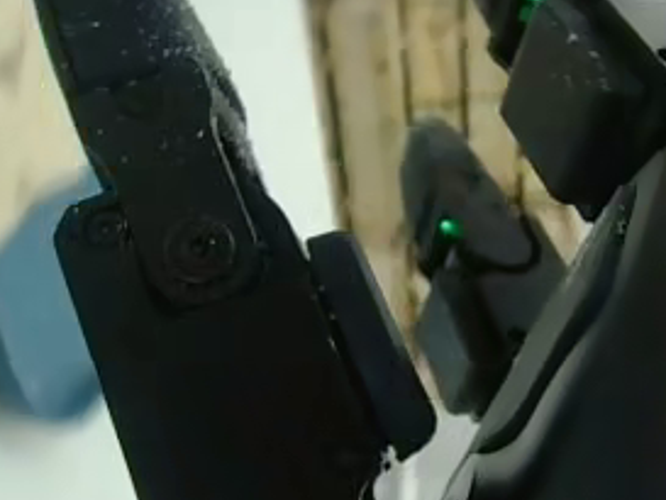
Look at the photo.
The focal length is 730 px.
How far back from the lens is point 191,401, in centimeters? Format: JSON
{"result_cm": 7.1}
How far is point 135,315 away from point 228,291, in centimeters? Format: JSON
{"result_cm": 0.9}
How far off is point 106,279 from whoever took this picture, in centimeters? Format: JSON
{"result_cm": 7.5}
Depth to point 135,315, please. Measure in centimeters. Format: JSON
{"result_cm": 7.4}
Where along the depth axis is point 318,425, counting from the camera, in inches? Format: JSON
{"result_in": 2.7}
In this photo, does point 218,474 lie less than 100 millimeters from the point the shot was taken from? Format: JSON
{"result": true}
